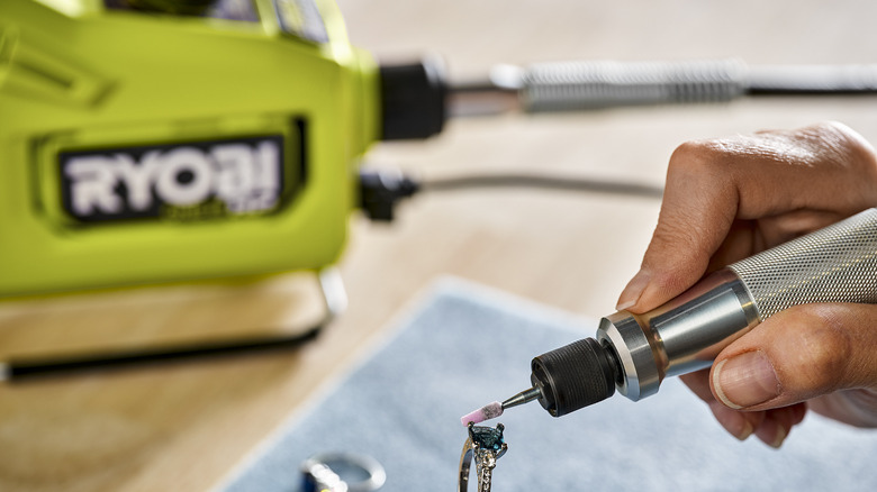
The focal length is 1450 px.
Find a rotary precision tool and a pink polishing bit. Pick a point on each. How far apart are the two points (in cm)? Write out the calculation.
Rotary precision tool: at (704, 320), depth ≈ 30.8 cm
Pink polishing bit: at (500, 407), depth ≈ 31.1 cm
Gap across the image ≈ 4.7 cm
Depth gap = 31.1 - 30.8 = 0.3 cm
Straight-line distance = √(gap across the image² + depth gap²) = √(4.7² + 0.3²) = 4.7 cm
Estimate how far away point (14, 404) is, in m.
0.393
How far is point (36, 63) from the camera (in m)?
0.358
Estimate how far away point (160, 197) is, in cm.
38.6
